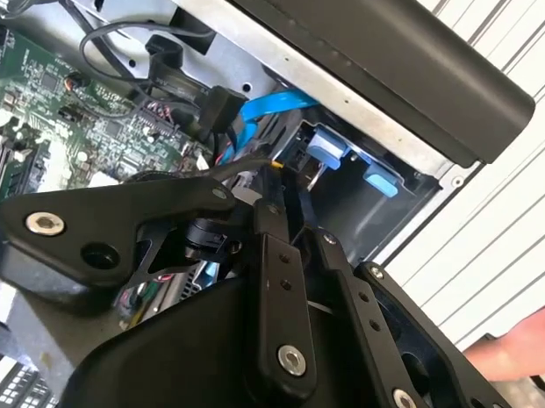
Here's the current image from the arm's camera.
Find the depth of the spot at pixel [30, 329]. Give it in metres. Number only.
0.064
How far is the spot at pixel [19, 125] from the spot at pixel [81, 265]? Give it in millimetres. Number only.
306
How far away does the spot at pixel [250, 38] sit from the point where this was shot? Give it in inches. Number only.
5.0
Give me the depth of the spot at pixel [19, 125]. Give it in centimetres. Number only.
29.6
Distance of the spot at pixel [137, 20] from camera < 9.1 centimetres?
no
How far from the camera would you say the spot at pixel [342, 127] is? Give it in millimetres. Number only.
158
